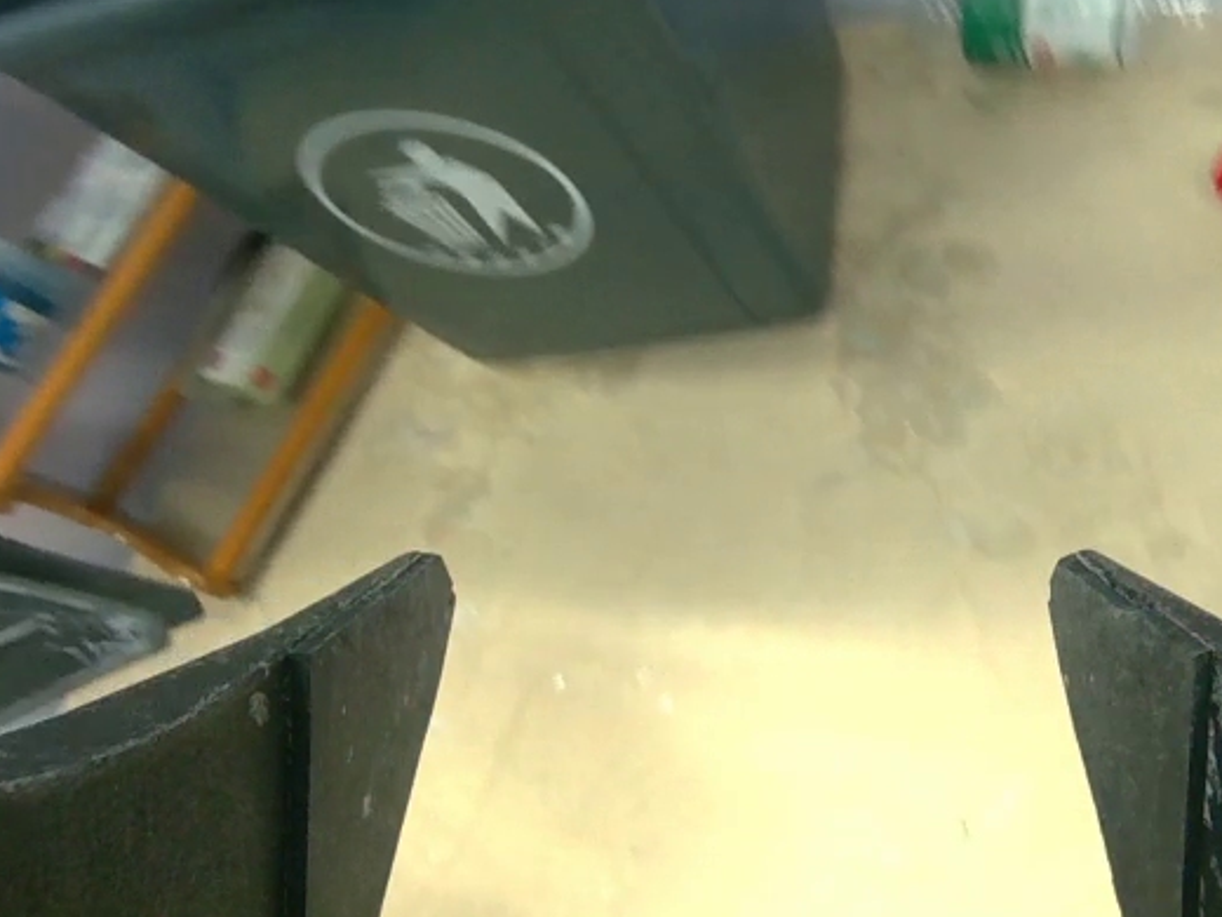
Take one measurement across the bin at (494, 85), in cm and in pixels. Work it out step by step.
Actual span ~ 39.2 cm
Edge pixels: (92, 123), (840, 123)
Span in pixels = 840 - 92 = 748 px
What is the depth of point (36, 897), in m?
0.07
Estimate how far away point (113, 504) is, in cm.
77.7
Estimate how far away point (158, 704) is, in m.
0.09
